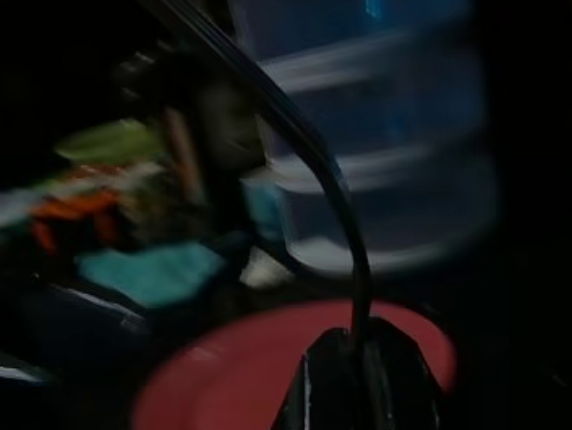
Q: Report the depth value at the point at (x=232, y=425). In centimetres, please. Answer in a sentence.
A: Along the camera's viewing axis, the point at (x=232, y=425) is 42.6cm out.
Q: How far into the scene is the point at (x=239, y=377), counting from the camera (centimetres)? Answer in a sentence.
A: In camera coordinates, the point at (x=239, y=377) has a depth of 48.7cm.
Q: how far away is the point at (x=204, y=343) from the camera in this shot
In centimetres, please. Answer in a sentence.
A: Measured from the camera, the point at (x=204, y=343) is 51.1cm away.
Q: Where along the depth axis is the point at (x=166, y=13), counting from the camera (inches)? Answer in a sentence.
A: Relative to the camera, the point at (x=166, y=13) sits at a depth of 3.0in.
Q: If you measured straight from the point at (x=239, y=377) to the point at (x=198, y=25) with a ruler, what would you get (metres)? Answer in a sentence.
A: The actual distance between the point at (x=239, y=377) and the point at (x=198, y=25) is close to 0.436m.
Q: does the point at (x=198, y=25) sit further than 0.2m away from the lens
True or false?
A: False.
